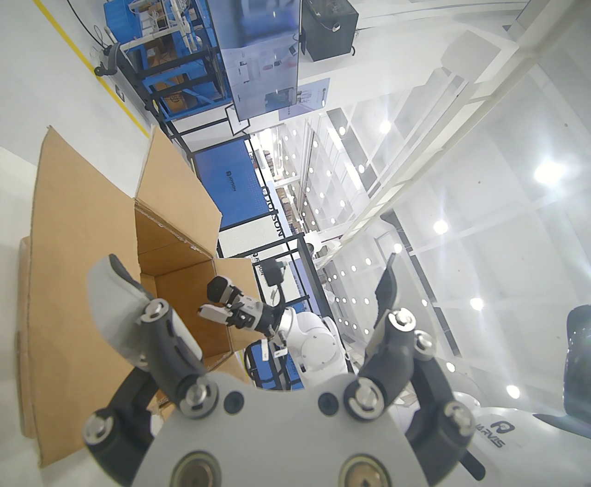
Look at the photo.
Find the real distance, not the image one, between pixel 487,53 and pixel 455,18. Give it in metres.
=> 0.86 m or so.
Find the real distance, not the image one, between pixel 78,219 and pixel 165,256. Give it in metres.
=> 0.31 m or so.
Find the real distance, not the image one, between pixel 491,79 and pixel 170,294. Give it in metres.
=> 5.15 m or so.
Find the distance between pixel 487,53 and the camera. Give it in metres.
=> Somewhere near 2.77 m.
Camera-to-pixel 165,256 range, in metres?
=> It's about 0.45 m away.
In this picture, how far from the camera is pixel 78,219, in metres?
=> About 0.16 m.
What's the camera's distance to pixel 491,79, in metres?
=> It's 3.08 m away.
